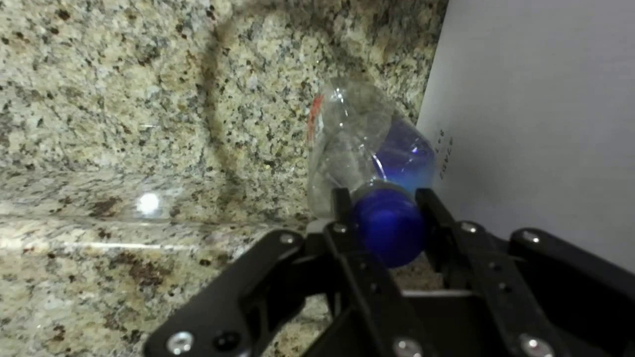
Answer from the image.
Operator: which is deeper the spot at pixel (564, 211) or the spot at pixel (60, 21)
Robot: spot at pixel (60, 21)
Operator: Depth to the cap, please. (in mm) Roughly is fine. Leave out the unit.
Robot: 143
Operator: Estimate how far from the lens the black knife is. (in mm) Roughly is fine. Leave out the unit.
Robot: Black knife not visible.
